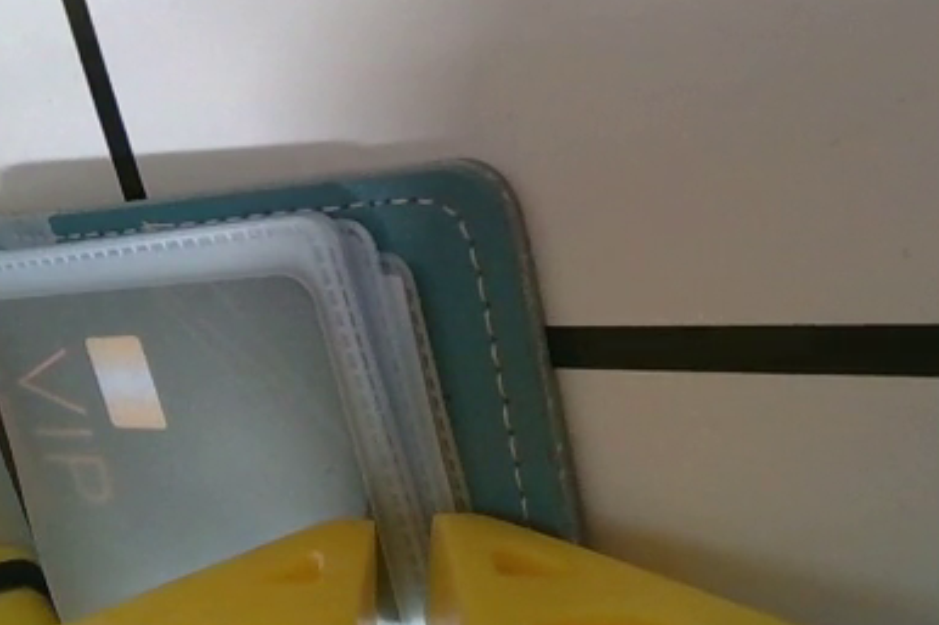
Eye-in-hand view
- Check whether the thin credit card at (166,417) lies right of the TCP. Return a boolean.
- false
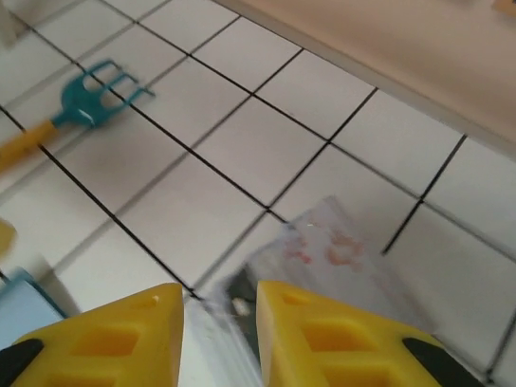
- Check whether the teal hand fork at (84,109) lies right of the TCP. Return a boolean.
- false
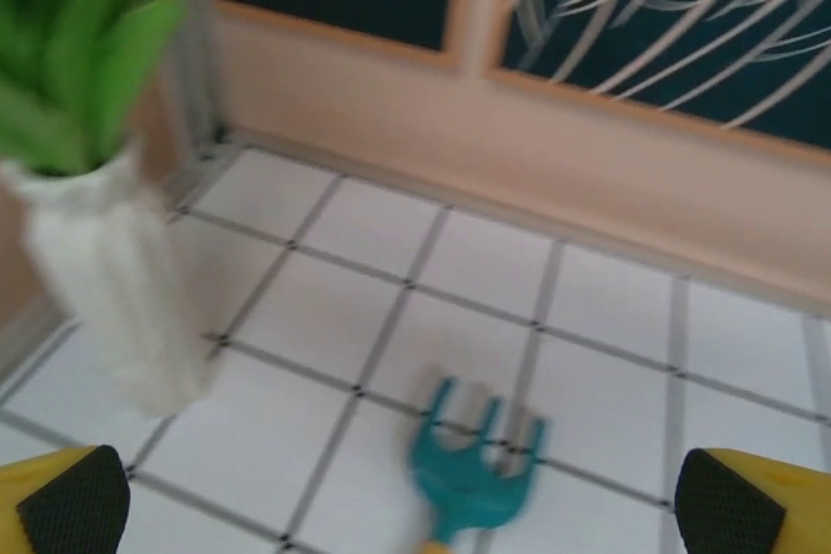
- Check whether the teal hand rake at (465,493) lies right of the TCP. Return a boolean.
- true
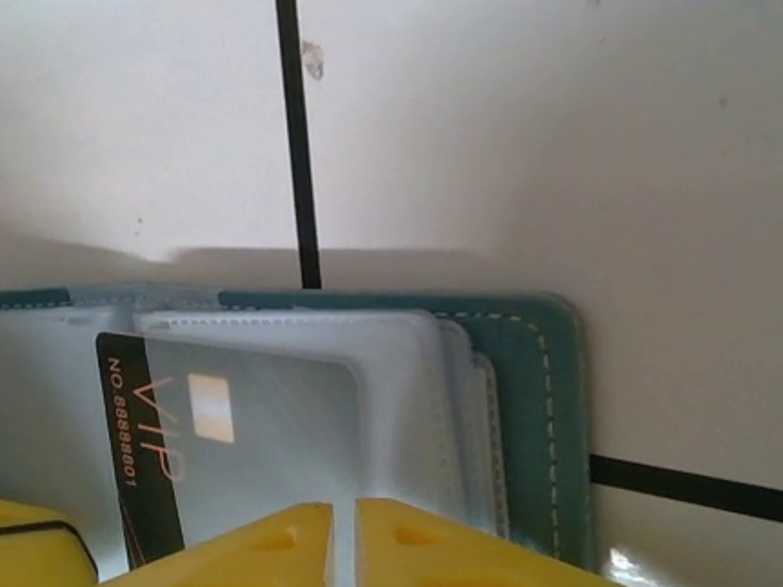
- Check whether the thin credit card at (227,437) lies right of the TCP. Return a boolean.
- false
